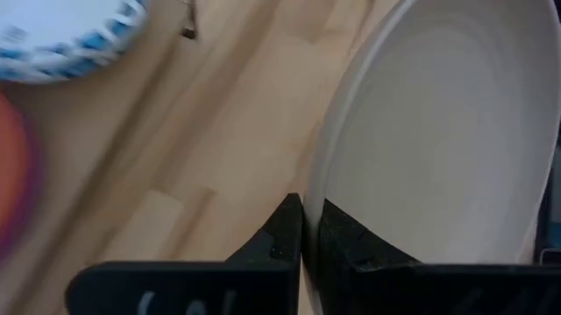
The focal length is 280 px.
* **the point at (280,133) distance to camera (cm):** 34.6
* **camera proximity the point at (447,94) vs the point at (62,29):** point at (447,94)
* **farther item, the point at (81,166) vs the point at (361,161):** point at (81,166)
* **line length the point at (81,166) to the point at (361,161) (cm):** 24.0
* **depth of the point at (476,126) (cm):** 16.2
